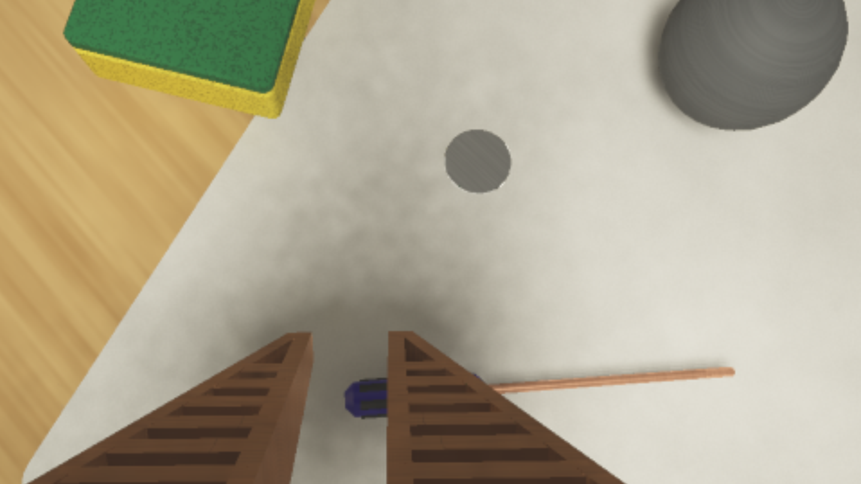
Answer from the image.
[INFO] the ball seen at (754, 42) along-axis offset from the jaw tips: 8.8 cm
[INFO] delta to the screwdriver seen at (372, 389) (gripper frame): Right: 0.3 cm / down: 4.7 cm / forward: 6.6 cm
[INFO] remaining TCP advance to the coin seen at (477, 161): 11.7 cm
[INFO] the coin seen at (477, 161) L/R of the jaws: Right
